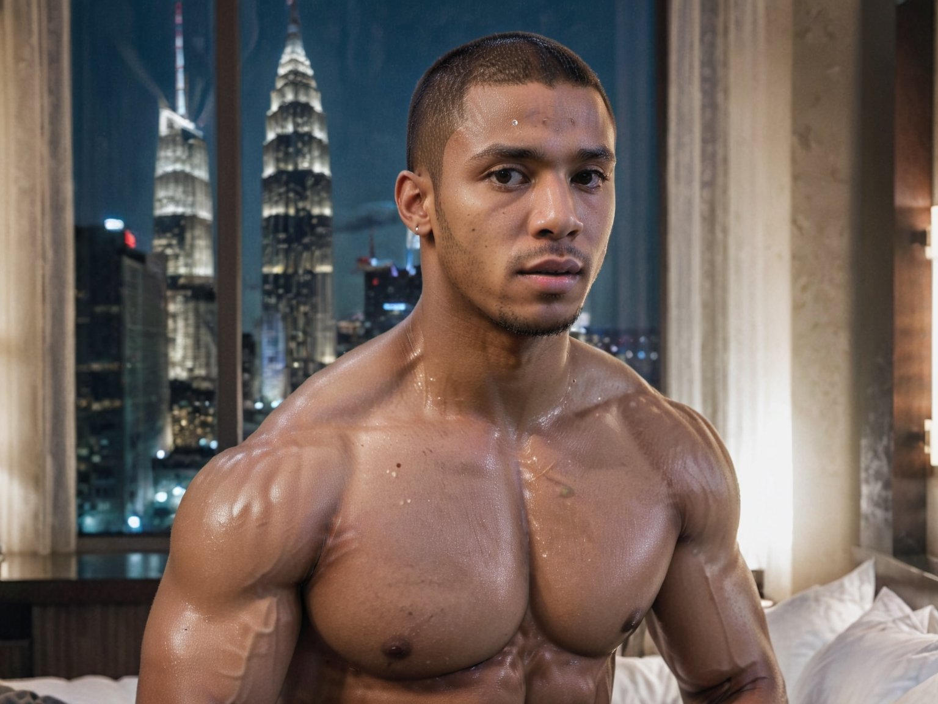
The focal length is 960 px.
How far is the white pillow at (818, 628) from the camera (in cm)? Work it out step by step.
Edges: (874, 559), (780, 669)
Real span ≈ 31.8 cm
Span in pixels = √((874 - 780)² + (669 - 559)²) = 145 px
Distance from the camera = focal length × real span / span in pixels = 960 × 31.8 / 145 = 210.5 cm
